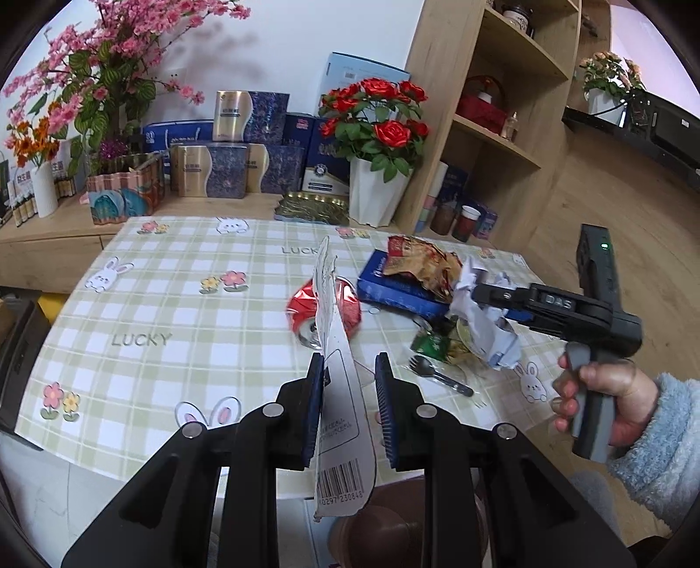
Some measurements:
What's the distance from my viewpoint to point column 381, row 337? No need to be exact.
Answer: 39 cm
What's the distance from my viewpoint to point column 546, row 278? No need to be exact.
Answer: 79 cm
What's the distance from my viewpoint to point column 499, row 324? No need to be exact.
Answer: 25 cm
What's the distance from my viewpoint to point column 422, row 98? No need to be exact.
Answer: 53 cm
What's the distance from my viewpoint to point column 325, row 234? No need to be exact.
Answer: 60 cm
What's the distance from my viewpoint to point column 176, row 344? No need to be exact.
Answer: 29 cm
